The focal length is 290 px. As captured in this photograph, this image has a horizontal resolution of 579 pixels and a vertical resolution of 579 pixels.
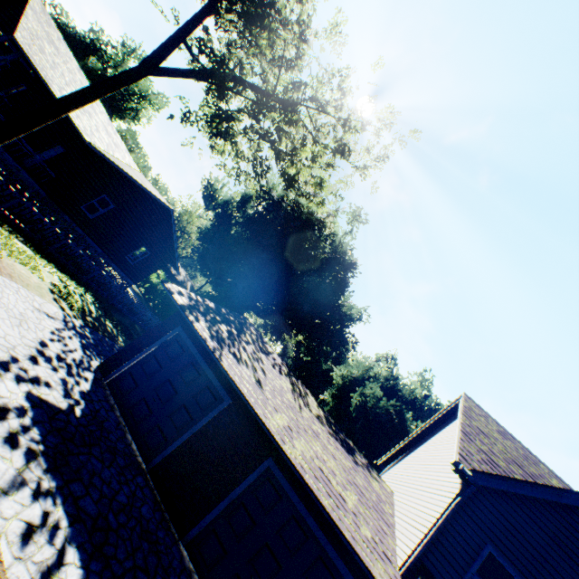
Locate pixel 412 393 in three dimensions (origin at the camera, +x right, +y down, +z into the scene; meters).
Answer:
(19.65, 16.63, 46.06)

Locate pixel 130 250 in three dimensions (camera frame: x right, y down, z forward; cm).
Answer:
(-1194, -296, 2177)

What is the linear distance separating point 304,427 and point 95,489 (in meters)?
5.92

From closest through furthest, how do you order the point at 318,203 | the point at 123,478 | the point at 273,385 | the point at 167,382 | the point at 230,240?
the point at 123,478, the point at 167,382, the point at 273,385, the point at 318,203, the point at 230,240

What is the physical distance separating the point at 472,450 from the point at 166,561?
8912 millimetres

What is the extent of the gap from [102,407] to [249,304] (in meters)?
27.0

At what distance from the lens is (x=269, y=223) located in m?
32.6

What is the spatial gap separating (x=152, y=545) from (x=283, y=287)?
110 feet

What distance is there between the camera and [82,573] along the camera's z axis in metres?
4.63

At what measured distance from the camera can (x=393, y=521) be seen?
945 centimetres

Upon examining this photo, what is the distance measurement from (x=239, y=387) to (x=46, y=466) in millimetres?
4221

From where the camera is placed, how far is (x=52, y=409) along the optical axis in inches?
259

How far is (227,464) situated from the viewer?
27.7 feet

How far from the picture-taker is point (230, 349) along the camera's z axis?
10117mm

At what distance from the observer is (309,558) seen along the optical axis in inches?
289

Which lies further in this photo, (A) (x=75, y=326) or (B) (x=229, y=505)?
(A) (x=75, y=326)

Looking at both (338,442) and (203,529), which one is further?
(338,442)

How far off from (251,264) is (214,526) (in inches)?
1245

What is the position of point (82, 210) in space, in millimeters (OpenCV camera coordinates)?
(-12675, -4854, 17750)

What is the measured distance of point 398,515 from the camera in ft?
31.9

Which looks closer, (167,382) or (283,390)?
(167,382)

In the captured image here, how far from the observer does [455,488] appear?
316 inches

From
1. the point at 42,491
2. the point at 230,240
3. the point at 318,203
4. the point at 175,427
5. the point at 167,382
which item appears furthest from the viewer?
the point at 230,240
